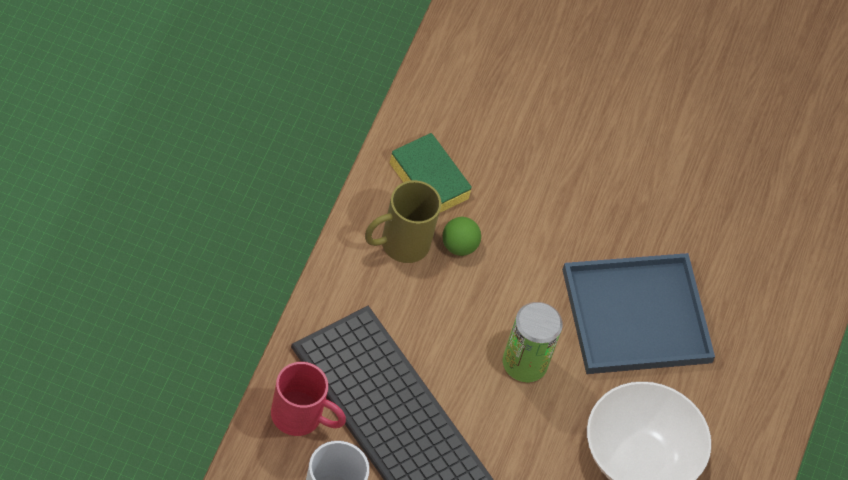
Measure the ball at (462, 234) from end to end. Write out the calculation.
Actual size: about 5.5 cm
Edges: (448, 249), (475, 222)
Size in pixels = sqrt((475 - 448)^2 + (249 - 222)^2) = 38 px
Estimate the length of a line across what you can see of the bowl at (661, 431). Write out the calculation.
Actual size: about 17.0 cm
Edges: (587, 431), (708, 431)
Size in pixels = 708 - 587 = 121 px
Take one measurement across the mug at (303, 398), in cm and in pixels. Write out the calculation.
Actual size: about 9.9 cm
Edges: (296, 362), (311, 431)
Size in pixels = sqrt((311 - 296)^2 + (431 - 362)^2) = 71 px
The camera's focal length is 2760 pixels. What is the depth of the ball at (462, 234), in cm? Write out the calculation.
Depth = focal length * actual size / size in pixels = 2760 * 5.5 / 38 = 399.5 cm
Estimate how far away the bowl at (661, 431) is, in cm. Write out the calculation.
Depth = focal length * actual size / size in pixels = 2760 * 17.0 / 121 = 387.8 cm
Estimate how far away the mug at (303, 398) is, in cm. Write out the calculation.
Depth = focal length * actual size / size in pixels = 2760 * 9.9 / 71 = 384.8 cm
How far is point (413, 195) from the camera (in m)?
3.964
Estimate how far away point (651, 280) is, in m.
4.029
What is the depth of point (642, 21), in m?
4.283
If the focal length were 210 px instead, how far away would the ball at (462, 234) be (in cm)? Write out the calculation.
Depth = focal length * actual size / size in pixels = 210 * 5.5 / 38 = 30.4 cm
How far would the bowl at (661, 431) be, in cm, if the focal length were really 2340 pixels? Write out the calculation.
Depth = focal length * actual size / size in pixels = 2340 * 17.0 / 121 = 328.8 cm
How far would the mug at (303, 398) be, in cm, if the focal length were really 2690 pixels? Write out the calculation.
Depth = focal length * actual size / size in pixels = 2690 * 9.9 / 71 = 375.1 cm
